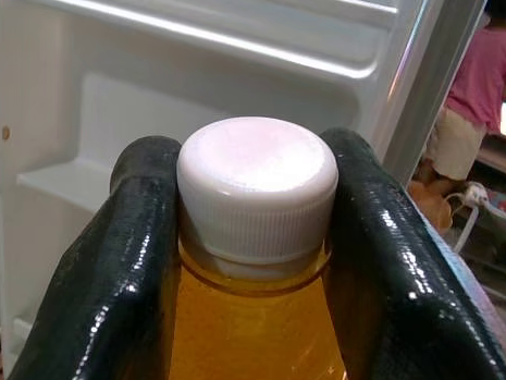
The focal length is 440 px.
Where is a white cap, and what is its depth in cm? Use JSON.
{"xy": [258, 170], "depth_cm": 7.3}
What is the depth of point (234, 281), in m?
0.07
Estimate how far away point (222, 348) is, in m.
0.08
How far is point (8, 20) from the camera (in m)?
0.41
